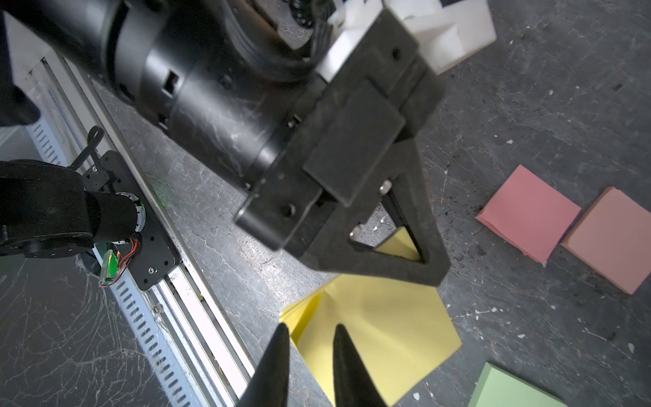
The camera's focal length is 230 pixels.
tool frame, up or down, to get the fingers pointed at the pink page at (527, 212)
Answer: down
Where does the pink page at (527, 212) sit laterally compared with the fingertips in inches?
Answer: 9.6 inches to the right
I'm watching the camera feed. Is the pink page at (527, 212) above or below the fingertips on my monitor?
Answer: above
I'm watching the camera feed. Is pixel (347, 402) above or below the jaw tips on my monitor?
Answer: below
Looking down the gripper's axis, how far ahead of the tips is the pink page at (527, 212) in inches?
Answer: 6.6 inches
